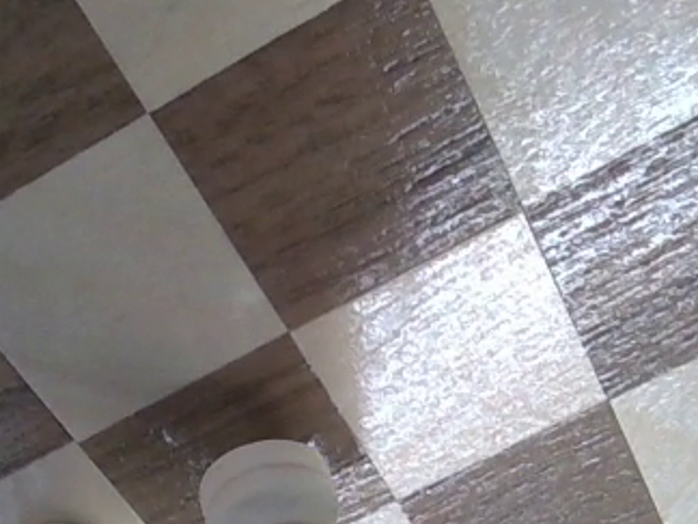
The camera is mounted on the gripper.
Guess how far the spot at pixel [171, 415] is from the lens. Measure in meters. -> Somewhere near 0.103 meters.
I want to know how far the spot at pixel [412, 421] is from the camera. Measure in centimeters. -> I'd estimate 10.7 centimeters.
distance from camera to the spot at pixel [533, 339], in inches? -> About 4.1 inches.
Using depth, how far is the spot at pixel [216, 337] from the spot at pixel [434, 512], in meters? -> Estimated: 0.039 meters.
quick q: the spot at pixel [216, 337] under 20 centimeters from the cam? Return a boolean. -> True
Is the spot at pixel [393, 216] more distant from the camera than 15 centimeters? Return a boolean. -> False
